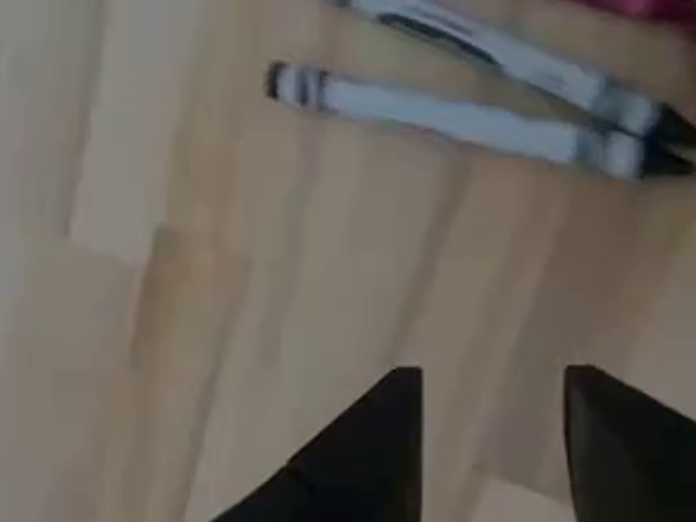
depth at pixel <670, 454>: 3 in
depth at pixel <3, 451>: 9 in
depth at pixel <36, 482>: 9 in
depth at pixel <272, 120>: 7 in
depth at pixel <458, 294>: 7 in
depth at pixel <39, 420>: 8 in
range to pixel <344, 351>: 7 in
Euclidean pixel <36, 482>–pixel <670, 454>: 8 in
